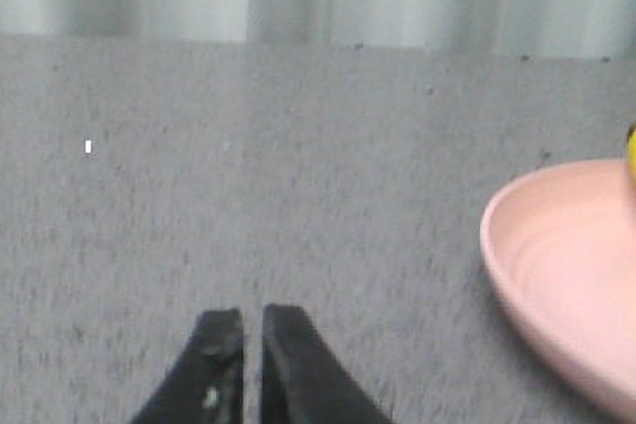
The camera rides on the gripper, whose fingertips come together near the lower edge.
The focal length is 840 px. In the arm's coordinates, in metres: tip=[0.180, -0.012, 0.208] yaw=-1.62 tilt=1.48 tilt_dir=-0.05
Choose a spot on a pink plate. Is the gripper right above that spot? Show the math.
Pink plate: pixel (604, 289)
Spot straight below the gripper: below the image
Error right in the image ≈ 0.159 m
Error up in the image ≈ 0.202 m
Image right, in the arm's axes = (cos(yaw), sin(yaw)) = (cos(-1.62), sin(-1.62)) = (-0.049, -0.999)
Image up, in the arm's axes = (-sin(yaw), cos(yaw)) = (0.999, -0.049)
Move = error right * image right + error up * image up = 0.159 * (-0.049, -0.999) + 0.202 * (0.999, -0.049) = (0.194, -0.169) m
Target = tip + move = (0.180, -0.012) + (0.194, -0.169) = (0.374, -0.181) m
Distance to move = sqrt(0.194^2 + (-0.169)^2) = 0.257 m
Lined up (within 0.02 m)? 0.257 >= 0.02, so no
